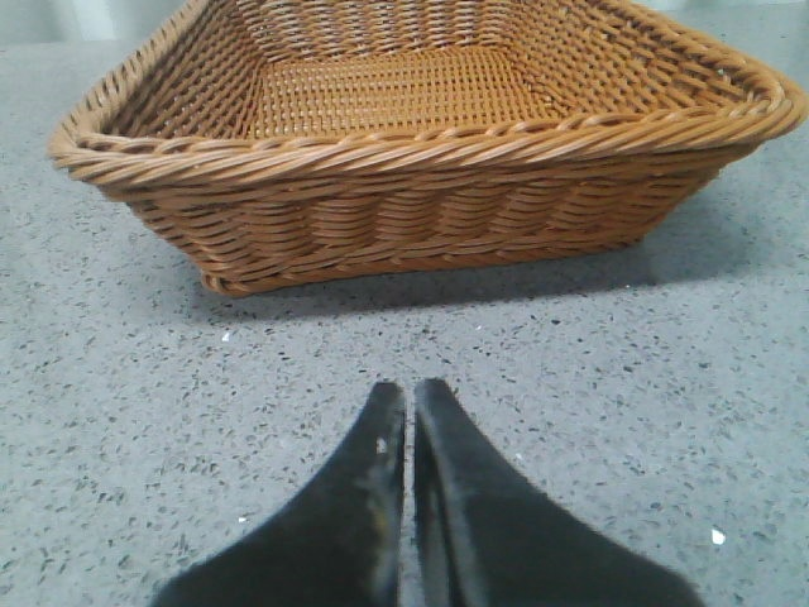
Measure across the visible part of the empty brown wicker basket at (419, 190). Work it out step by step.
Physical size: about 21.4 cm
Edge pixels: (49, 147), (759, 147)
Size in the image = 759 - 49 = 710 px
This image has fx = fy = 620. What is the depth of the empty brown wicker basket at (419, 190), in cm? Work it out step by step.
Depth = focal length * physical size / size in the image = 620 * 21.4 / 710 = 18.7 cm
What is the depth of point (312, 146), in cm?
18.0
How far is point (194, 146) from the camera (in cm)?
17.9
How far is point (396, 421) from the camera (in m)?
0.095
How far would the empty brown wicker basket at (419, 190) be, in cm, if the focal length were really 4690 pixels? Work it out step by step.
Depth = focal length * physical size / size in the image = 4690 * 21.4 / 710 = 141.4 cm
